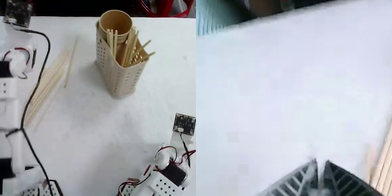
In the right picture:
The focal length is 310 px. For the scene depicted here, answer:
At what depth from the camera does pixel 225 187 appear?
1.041 ft

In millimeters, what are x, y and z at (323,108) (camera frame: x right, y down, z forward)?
(31, 11, 317)

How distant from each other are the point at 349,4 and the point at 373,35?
0.160 ft

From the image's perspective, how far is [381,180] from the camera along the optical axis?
27.7cm

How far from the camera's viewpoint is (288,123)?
0.322m

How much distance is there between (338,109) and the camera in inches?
12.29

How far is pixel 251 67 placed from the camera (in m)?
0.355

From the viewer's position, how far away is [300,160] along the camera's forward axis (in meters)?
0.305

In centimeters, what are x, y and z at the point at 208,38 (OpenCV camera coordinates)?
(-10.0, -7.0, 37.9)

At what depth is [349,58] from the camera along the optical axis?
32.8cm

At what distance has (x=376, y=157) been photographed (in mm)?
286

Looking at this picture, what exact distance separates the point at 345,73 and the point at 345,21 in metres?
0.064

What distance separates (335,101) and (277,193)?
21.9cm

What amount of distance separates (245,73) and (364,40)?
137 millimetres

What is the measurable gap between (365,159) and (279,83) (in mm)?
124

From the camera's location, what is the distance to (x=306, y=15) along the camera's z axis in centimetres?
35.6

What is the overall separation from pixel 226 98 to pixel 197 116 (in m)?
0.037

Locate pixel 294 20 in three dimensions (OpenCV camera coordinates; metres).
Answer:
(0.001, -0.089, 0.358)
